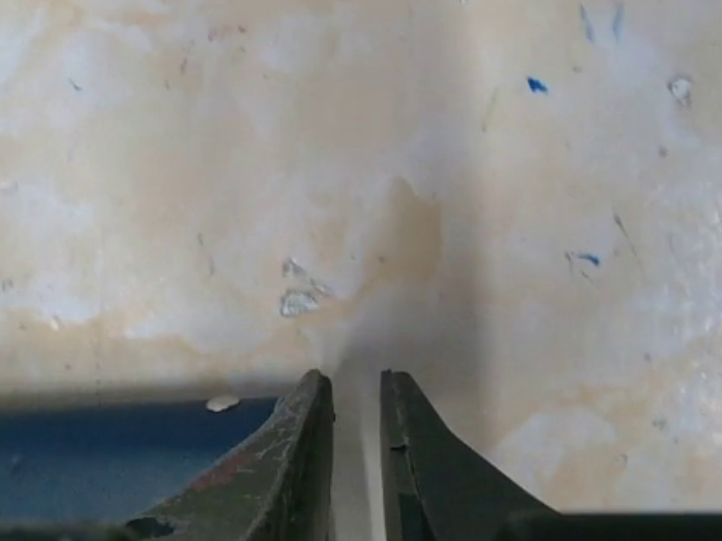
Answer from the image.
estimated 3D distance, the spot at pixel <310, 259> to the card holder @ <48, 456>: 69 mm
the card holder @ <48, 456> z-depth: 155 mm
the spot at pixel <7, 310>/the spot at pixel <569, 409> farther from lens: the spot at pixel <7, 310>
line length the spot at pixel <569, 409> to the spot at pixel <34, 206>: 122 mm
